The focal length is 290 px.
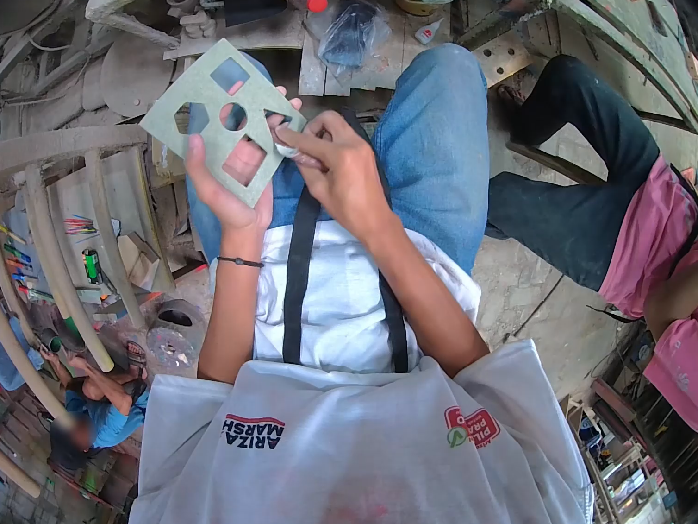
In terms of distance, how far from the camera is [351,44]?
0.433 meters

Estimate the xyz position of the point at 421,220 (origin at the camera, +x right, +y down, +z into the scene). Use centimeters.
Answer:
(8.2, -4.7, 31.2)

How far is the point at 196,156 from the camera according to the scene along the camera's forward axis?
0.631ft

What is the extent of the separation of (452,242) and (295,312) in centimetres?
19.0

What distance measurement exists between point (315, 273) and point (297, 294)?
3.0 centimetres

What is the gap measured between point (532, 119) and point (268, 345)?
92.4 cm

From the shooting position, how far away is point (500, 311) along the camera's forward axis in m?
1.142

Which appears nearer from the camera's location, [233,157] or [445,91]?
[233,157]

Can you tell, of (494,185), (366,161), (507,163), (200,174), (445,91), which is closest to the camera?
(200,174)

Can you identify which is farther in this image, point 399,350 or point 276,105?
point 399,350

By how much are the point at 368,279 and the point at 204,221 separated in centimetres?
20.1

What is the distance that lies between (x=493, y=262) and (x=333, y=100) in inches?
32.53

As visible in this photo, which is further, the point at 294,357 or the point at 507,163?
the point at 507,163

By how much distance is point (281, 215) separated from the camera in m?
0.309

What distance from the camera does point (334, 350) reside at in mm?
284

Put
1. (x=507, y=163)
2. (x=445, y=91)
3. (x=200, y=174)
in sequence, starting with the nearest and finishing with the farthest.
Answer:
(x=200, y=174)
(x=445, y=91)
(x=507, y=163)

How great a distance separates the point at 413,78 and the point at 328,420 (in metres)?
0.401

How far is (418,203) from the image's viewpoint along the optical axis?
12.19 inches

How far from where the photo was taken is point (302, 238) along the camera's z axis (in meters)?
0.290

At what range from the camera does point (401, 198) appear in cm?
31.4

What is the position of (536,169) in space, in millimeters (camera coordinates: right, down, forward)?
(701, -344, 853)

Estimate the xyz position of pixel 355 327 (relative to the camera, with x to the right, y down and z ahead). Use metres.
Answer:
(0.007, 0.066, 0.285)

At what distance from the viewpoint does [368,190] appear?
0.822ft
